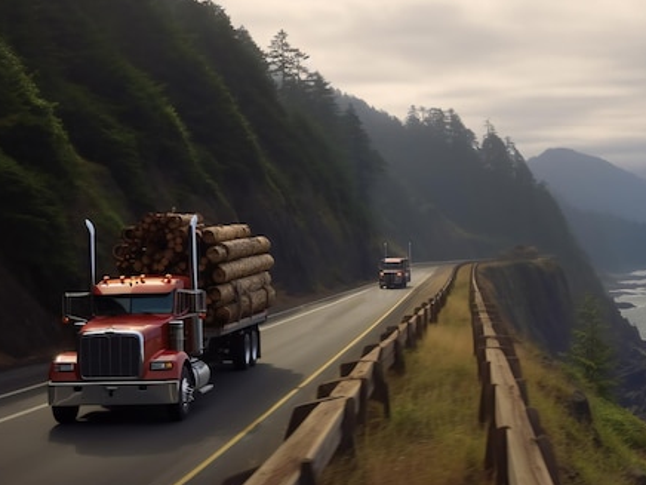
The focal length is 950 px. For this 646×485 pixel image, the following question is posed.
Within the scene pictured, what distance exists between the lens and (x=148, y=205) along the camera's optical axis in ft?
140

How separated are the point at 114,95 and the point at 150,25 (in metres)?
16.0

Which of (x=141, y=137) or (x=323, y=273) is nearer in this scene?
(x=141, y=137)

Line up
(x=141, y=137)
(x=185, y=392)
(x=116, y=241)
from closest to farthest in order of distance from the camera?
1. (x=185, y=392)
2. (x=116, y=241)
3. (x=141, y=137)

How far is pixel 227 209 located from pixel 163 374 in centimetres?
4092

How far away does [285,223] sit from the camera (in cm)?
6714

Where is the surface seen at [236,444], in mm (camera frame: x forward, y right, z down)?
(13135, -1195, 2779)

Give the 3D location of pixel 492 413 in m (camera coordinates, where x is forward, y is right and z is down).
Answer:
(8.37, 1.50, 1.50)

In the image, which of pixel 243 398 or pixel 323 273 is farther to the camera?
pixel 323 273

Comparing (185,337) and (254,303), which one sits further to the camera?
(254,303)

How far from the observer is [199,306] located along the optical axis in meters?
17.0

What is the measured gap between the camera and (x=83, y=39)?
51.4 metres

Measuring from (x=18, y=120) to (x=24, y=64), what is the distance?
35.4ft

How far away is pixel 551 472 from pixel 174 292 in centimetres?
1118

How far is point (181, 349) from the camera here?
1589 centimetres

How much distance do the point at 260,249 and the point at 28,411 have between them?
28.4ft

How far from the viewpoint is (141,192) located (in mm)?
42828

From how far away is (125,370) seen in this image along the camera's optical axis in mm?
14739

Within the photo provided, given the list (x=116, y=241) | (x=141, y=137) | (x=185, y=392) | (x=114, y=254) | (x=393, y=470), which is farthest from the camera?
(x=141, y=137)

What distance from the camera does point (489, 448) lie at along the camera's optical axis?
8544 millimetres

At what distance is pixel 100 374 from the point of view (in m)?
14.8

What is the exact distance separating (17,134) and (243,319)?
46.3 ft

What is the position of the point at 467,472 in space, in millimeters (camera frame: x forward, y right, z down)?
(8730, 1329, 2114)
